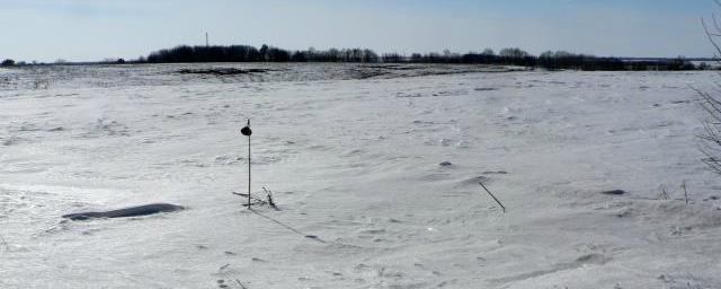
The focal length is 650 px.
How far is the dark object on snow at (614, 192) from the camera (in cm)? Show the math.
Endpoints: (601, 192), (625, 192)
Real size ~ 26.9 cm
Size in pixels = 625 - 601 = 24 px
Distance from the camera = focal length * real size / size in pixels = 650 * 26.9 / 24 = 728.5 cm
